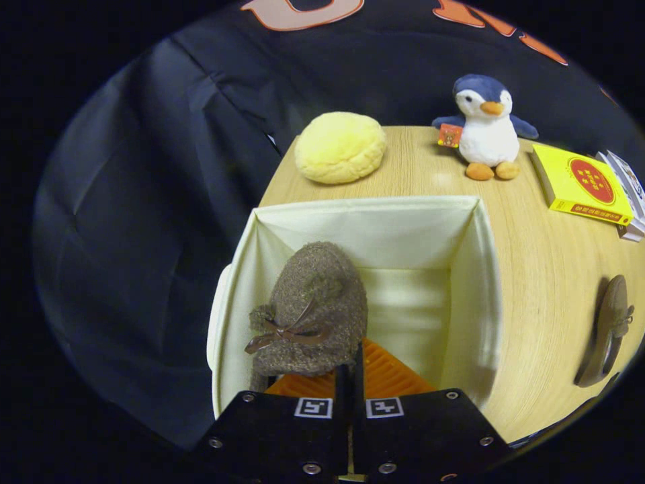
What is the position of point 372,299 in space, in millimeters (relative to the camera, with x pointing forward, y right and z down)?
(269, 63, 85)

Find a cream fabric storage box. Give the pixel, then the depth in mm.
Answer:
[482, 269], 118 mm

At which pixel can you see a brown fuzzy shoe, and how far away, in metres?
(310, 302), 0.136 metres

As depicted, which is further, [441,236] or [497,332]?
[441,236]

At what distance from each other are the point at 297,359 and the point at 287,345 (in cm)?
1.3

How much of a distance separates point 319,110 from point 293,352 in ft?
2.457

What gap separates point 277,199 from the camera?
18.26 inches

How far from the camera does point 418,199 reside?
0.476ft

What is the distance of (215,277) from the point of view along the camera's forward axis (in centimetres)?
72.2

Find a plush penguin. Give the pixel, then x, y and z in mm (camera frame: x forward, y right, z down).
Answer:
[487,128], at (233, 254, -219)

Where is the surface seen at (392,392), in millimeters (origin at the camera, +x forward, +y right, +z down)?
(72, 28, 76)

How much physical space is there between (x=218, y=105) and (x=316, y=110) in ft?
1.084

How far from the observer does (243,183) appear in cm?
76.0

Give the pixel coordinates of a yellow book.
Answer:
(580, 185)

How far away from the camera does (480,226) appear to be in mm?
125

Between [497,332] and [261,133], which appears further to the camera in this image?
[261,133]

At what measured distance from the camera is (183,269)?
0.606m

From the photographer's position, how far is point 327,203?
177 millimetres

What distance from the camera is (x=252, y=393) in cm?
6.7

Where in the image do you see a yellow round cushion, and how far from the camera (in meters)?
(340, 146), 0.314 meters

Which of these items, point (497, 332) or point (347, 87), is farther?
point (347, 87)

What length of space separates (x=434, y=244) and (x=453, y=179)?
234 millimetres
